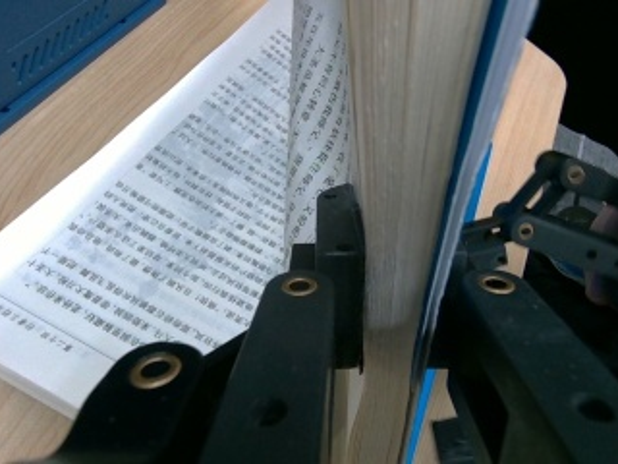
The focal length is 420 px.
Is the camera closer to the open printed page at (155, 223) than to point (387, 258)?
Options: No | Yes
No
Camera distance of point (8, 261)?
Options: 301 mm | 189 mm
189 mm
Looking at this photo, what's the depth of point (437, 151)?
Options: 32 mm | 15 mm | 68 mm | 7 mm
68 mm
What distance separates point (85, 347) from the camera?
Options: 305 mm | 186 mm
186 mm
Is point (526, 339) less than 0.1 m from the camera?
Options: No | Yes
Yes
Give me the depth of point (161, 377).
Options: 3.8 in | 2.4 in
2.4 in
